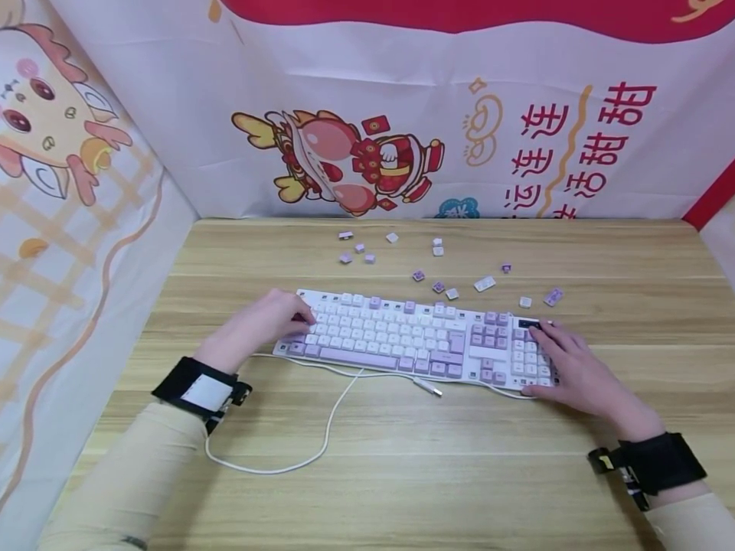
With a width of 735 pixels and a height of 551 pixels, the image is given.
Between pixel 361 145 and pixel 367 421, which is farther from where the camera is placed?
pixel 361 145

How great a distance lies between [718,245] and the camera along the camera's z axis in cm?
60.2

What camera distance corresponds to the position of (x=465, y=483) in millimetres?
459

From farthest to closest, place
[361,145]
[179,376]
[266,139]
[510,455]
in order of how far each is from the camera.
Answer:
[266,139]
[361,145]
[510,455]
[179,376]

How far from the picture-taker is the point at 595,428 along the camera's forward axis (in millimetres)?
478

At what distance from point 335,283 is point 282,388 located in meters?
0.205

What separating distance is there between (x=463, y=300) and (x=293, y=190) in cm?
41.4

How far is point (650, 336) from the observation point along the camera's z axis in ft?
1.773

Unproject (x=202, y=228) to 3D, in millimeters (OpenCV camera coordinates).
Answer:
(-321, -103, 776)

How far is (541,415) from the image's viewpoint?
49.7cm

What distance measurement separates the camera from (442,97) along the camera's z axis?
51.5 cm

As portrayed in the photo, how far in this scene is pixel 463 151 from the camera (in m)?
0.612

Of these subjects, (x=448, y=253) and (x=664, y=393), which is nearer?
(x=664, y=393)

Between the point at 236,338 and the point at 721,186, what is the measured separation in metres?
0.842

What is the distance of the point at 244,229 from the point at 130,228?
0.630 feet

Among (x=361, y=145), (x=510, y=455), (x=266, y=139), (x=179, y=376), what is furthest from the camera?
(x=266, y=139)

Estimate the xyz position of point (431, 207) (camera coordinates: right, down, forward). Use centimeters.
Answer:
(12.9, -15.2, 73.1)

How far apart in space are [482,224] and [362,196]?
0.249 m

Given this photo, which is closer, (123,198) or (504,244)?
(123,198)

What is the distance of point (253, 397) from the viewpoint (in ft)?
1.838

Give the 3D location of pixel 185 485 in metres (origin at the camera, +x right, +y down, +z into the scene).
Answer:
(-0.229, 0.298, 0.504)

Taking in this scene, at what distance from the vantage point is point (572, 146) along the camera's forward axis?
0.572 m

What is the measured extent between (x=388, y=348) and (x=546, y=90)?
485mm
